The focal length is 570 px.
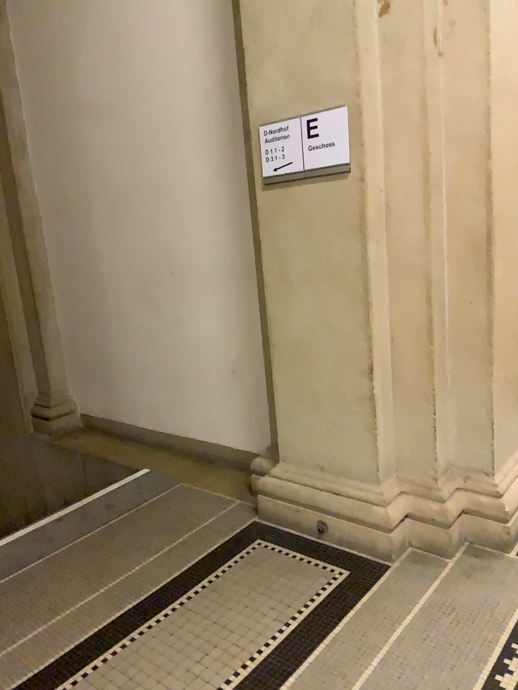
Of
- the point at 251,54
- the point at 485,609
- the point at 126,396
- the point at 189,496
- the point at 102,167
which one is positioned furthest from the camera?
the point at 126,396

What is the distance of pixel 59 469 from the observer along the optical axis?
433 centimetres

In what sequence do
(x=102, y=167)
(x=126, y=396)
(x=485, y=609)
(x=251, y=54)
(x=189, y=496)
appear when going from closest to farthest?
(x=485, y=609)
(x=251, y=54)
(x=189, y=496)
(x=102, y=167)
(x=126, y=396)

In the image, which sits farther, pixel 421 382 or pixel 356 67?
pixel 421 382

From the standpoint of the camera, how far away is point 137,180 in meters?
3.46

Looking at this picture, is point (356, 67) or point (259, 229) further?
point (259, 229)

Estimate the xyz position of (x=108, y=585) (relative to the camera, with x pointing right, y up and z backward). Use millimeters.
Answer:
(-619, -1022, -2363)

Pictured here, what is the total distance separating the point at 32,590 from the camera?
2.38 metres

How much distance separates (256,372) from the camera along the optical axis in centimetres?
318

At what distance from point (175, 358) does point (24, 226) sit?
163 cm

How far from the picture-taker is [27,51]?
12.6 feet

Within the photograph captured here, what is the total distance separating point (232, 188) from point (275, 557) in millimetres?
1836

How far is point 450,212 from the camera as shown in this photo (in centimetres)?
225

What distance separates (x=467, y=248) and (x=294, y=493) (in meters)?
1.32

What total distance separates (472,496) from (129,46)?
2980 millimetres

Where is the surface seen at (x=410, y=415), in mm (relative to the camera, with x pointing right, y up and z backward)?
(648, -331, -2438)

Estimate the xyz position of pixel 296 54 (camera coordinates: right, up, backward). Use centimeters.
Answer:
(15, 111, -225)

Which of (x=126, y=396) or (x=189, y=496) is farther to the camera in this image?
(x=126, y=396)

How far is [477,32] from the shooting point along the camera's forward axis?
2.16 meters

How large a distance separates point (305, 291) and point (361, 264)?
0.29m

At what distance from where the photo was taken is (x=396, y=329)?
240cm

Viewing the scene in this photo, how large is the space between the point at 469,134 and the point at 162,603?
2.16 m

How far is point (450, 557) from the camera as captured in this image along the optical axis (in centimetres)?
227
